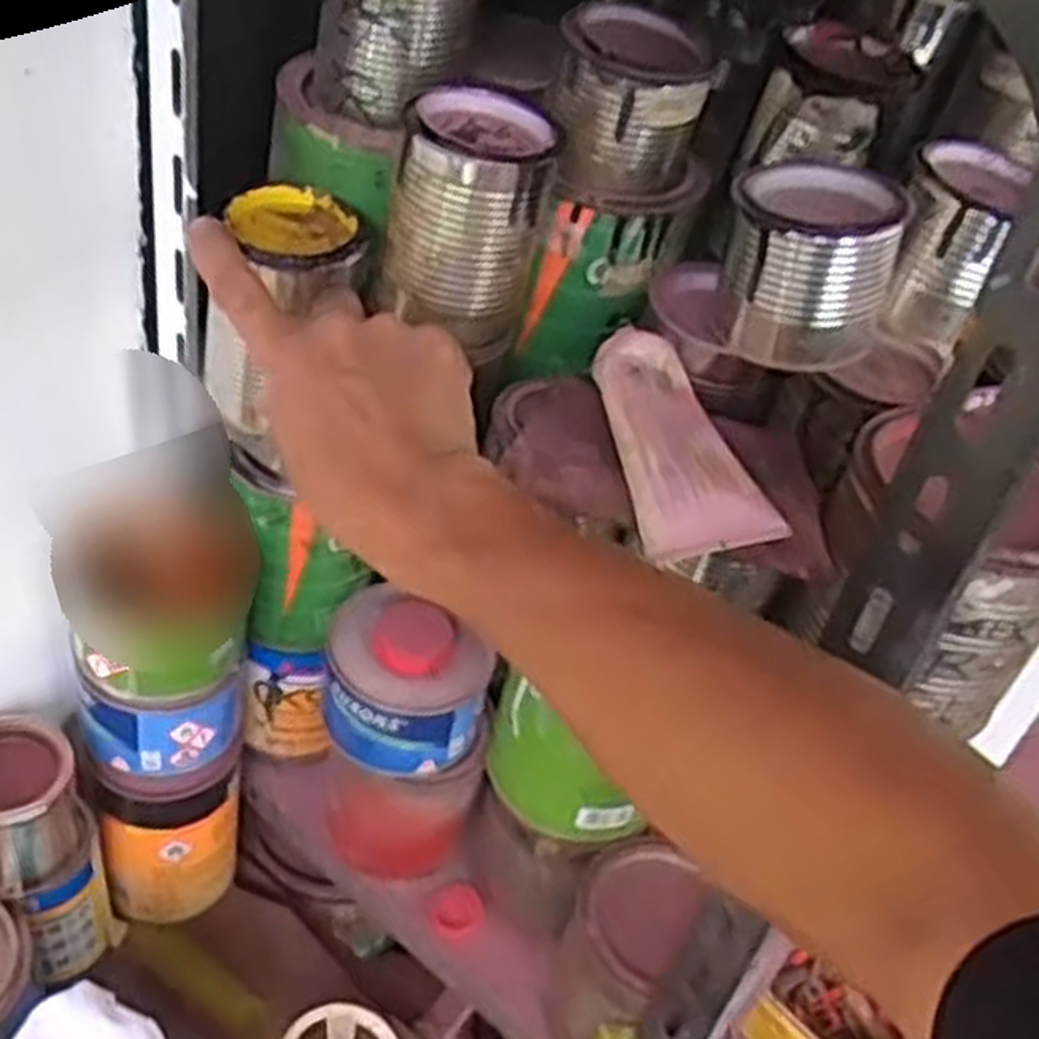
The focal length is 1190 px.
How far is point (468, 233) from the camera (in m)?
0.529
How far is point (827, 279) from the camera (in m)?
0.505
